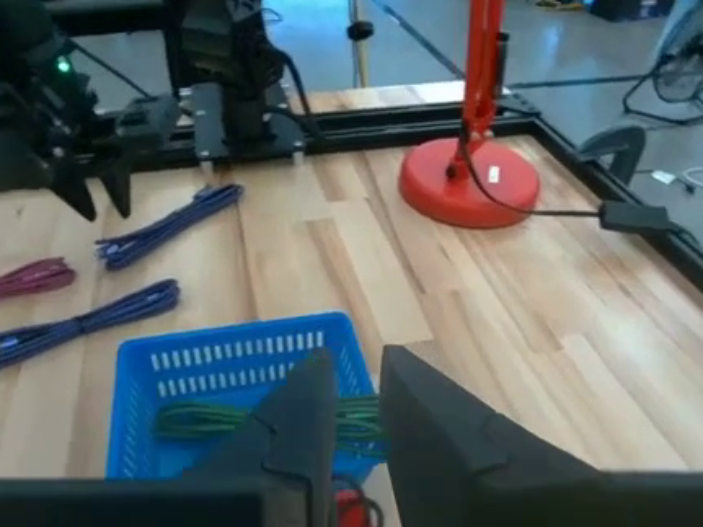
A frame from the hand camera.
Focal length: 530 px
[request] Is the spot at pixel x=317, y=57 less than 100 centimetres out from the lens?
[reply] No.
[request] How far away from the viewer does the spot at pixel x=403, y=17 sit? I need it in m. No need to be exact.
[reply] 4.07
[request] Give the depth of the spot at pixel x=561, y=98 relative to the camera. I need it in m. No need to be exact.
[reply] 3.02
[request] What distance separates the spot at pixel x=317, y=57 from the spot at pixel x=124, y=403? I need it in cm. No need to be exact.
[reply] 314
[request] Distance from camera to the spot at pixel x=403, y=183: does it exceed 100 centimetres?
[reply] No.
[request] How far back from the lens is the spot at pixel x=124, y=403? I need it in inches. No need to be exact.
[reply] 12
